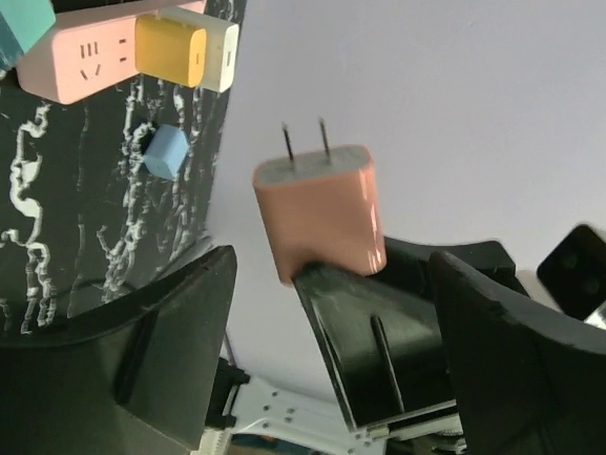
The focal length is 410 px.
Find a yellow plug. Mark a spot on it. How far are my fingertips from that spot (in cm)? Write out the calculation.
Where the fingertips would meet: at (332, 259), depth ~ 14.9 cm
Yellow plug: at (169, 45), depth ~ 29.5 cm
Ahead = object depth - fingertip depth = 29.5 - 14.9 = 14.6 cm
Right of the fingertips ~ -12.0 cm
Down from the fingertips ~ -13.6 cm
Straight-line distance = sqrt(ahead**2 + right**2 + down**2) = sqrt(14.6**2 + (-12.0)**2 + (-13.6)**2) = 23.3 cm
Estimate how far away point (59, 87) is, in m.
0.236
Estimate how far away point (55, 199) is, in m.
0.302
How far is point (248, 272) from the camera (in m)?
0.798
